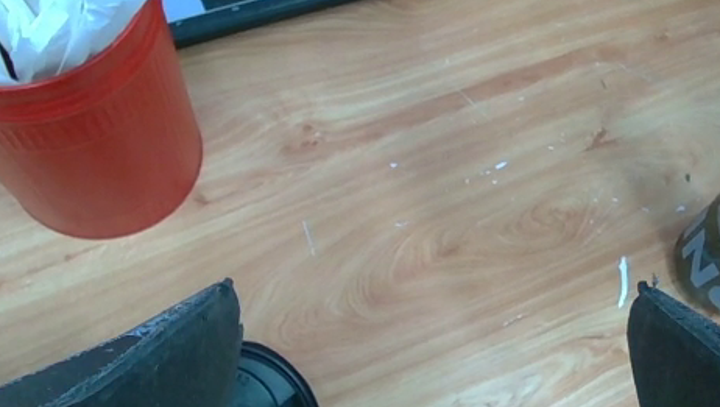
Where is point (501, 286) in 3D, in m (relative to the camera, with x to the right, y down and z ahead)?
(0.086, 0.050, 0.398)

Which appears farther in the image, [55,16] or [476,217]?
[476,217]

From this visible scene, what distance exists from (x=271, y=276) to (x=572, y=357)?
0.595 feet

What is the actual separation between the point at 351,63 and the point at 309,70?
0.093 ft

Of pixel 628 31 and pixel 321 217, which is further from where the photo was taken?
pixel 628 31

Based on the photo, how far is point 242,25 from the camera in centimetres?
43.9

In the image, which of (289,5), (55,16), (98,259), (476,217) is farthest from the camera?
(289,5)

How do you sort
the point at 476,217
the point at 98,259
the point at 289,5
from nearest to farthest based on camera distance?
the point at 98,259
the point at 476,217
the point at 289,5

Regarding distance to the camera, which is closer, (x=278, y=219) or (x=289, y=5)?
(x=278, y=219)

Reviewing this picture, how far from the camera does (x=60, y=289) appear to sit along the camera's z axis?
15.00 inches

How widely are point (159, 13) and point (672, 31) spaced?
376 millimetres

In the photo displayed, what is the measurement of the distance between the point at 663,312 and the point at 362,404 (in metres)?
0.267

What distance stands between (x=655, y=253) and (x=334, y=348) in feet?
0.699

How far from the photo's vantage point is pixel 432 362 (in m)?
0.378

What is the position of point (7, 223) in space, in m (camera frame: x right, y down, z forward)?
(-0.192, 0.011, 0.393)

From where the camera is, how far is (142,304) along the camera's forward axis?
0.380m

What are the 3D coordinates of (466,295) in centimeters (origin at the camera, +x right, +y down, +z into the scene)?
(6.4, 5.5, 39.5)

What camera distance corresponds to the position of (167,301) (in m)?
0.382

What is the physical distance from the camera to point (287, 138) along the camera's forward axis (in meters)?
0.427

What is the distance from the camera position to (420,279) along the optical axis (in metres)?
0.397

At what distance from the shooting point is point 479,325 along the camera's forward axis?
1.272 ft

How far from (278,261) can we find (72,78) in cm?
16.5

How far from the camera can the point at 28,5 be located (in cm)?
28.5
